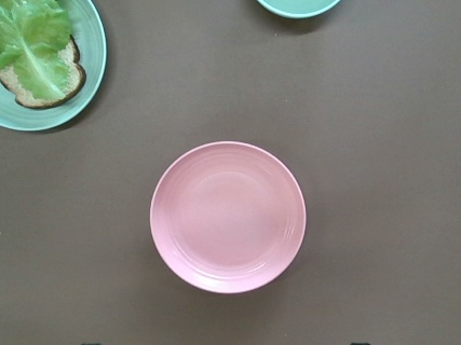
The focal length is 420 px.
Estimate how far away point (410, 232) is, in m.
0.563
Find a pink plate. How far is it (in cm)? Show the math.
Pixel: (228, 218)
Endpoints: (173, 162), (283, 272)
Apparent size = sqrt((283 - 173)**2 + (272 - 162)**2) = 156 px
Real size ~ 19.8 cm
Distance = focal length * real size / apparent size = 420 * 19.8 / 156 = 53.3 cm
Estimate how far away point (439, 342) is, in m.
0.587
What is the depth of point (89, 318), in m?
0.574
